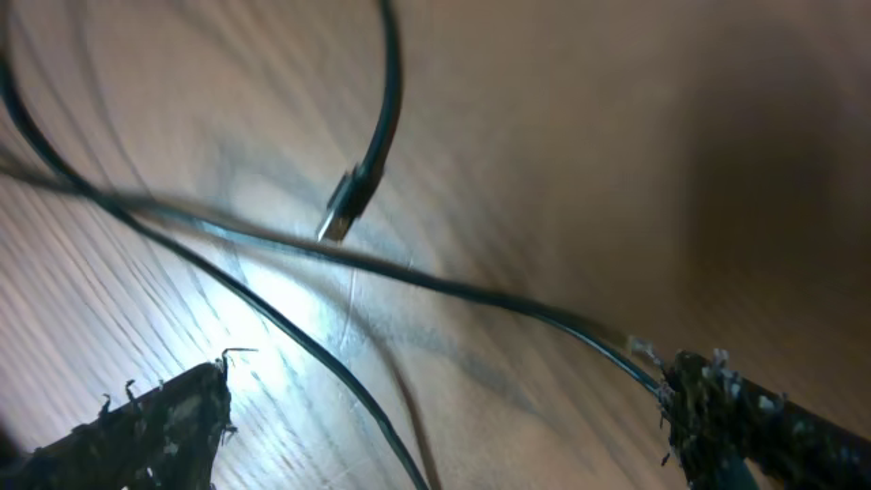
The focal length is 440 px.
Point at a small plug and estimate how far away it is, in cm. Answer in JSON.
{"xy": [358, 184], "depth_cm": 19.2}
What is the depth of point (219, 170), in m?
0.196
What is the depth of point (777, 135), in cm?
17.9
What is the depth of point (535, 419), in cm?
18.6
